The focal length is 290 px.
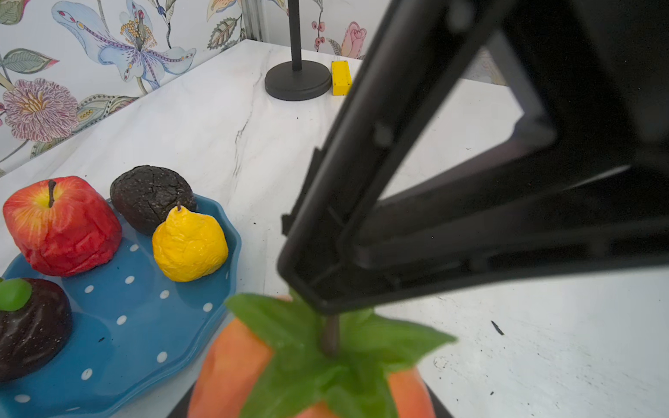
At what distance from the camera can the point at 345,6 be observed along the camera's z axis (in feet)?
1.953

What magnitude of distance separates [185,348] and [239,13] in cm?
69.5

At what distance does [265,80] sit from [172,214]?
34.2 cm

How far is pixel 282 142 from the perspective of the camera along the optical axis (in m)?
0.385

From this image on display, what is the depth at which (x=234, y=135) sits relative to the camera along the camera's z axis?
1.297 ft

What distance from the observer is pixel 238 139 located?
0.389 metres

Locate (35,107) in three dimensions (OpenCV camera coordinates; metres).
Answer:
(-0.417, -0.132, 0.374)

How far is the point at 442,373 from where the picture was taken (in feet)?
0.674

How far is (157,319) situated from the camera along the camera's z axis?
0.694ft

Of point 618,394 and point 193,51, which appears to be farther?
point 193,51

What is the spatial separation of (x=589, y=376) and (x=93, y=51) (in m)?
0.668

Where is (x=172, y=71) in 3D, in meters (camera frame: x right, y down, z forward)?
(-0.315, -0.249, 0.545)

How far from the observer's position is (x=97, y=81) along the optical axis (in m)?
0.435

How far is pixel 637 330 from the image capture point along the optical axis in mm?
233

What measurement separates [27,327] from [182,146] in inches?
10.25

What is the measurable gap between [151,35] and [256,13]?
25.8 cm

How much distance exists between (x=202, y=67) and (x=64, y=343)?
0.496 m

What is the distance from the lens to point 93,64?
424 mm

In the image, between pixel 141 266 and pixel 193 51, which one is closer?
pixel 141 266

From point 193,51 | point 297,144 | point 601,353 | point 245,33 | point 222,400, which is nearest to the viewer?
point 222,400

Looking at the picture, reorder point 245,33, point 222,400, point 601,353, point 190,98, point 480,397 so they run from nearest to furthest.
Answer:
point 222,400
point 480,397
point 601,353
point 190,98
point 245,33

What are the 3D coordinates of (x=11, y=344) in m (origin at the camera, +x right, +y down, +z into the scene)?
(-0.196, 0.077, 0.156)

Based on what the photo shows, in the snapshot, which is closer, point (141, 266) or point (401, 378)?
point (401, 378)
